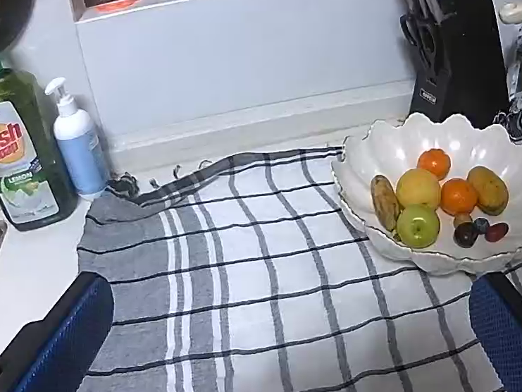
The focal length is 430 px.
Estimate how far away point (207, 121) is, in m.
0.670
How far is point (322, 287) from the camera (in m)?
0.445
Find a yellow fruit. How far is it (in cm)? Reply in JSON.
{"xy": [418, 188], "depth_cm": 49.2}
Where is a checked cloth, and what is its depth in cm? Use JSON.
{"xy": [282, 343], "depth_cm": 38.7}
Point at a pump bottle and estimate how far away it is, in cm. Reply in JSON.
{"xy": [79, 142], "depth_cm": 54.9}
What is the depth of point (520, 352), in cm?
7.8
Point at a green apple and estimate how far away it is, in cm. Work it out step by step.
Pixel: (418, 225)
Edge pixels: (396, 221), (439, 232)
Span in the image = √((439 − 396)² + (232 − 221)²) = 44 px
True span ≈ 4.9 cm
Distance = focal length × true span ÷ span in the image = 430 × 4.9 ÷ 44 = 47.9 cm
